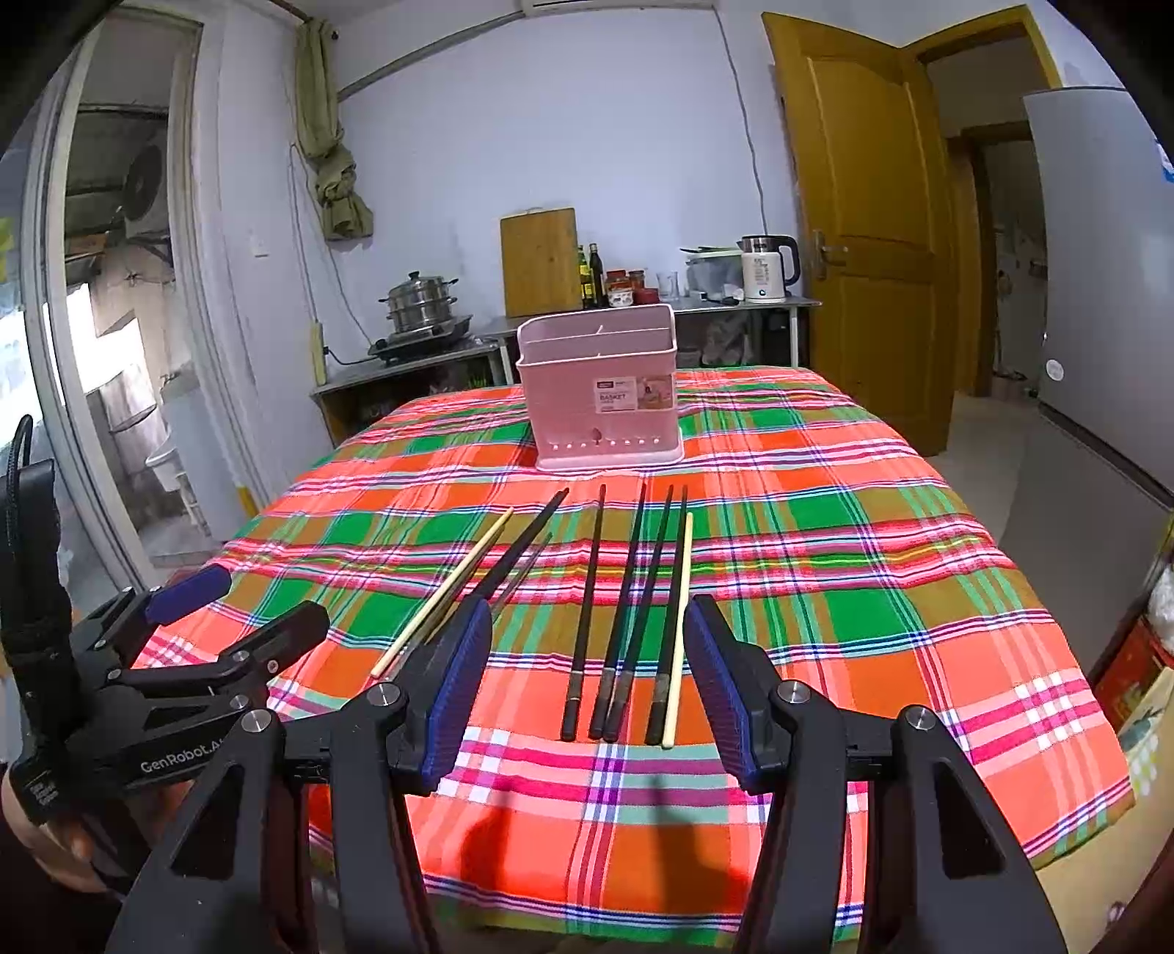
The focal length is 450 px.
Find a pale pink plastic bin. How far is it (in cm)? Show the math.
Pixel: (596, 372)
Endpoints: (524, 393), (675, 383)
Span in the image = √((675 - 524)² + (393 - 383)²) = 151 px
Physical span ≈ 13.9 cm
Depth = focal length · physical span / span in the image = 450 · 13.9 / 151 = 41.4 cm
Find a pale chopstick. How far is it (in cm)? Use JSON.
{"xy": [687, 555], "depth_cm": 29.2}
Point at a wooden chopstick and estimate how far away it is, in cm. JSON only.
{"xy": [593, 561], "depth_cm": 30.3}
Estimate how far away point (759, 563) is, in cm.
27.5
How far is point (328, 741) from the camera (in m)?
0.064
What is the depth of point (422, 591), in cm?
30.4
